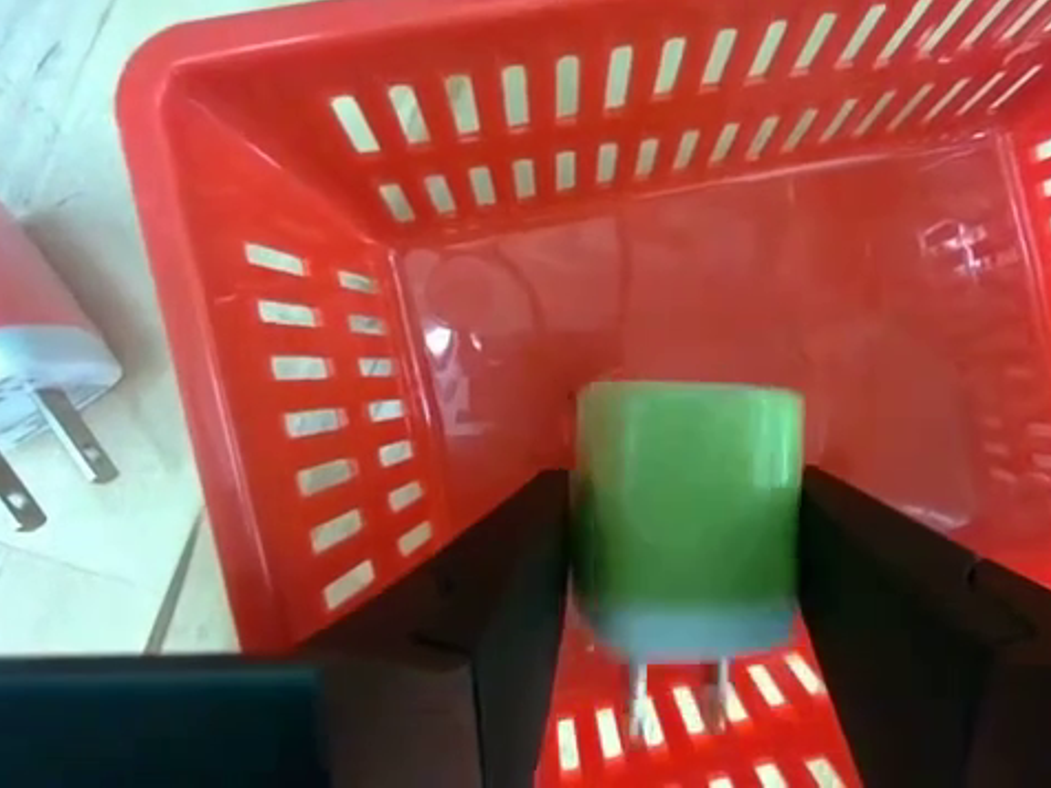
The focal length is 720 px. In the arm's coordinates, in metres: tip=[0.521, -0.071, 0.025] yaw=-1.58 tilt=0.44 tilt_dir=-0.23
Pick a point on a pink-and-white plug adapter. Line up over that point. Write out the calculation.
Pink-and-white plug adapter: pixel (18, 358)
Where the gripper would land: (699, 512)
Gap right in the picture ≈ -0.097 m
Gap up in the picture ≈ 0.022 m
Picture right, in the arm's axes = (cos(yaw), sin(yaw)) = (cos(-1.58), sin(-1.58)) = (-0.009, -1.000)
Picture up, in the arm's axes = (-sin(yaw), cos(yaw)) = (1.000, -0.009)
Move = gap right × picture right + gap up × picture up = -0.097 × (-0.009, -1.000) + 0.022 × (1.000, -0.009) = (0.023, 0.097) m
Target = tip + move = (0.521, -0.071) + (0.023, 0.097) = (0.544, 0.026) m
Distance to move = √(0.023² + 0.097²) = 0.100 m
Lined up to begin with (within 0.02 m)? 0.100 ≥ 0.02, so no
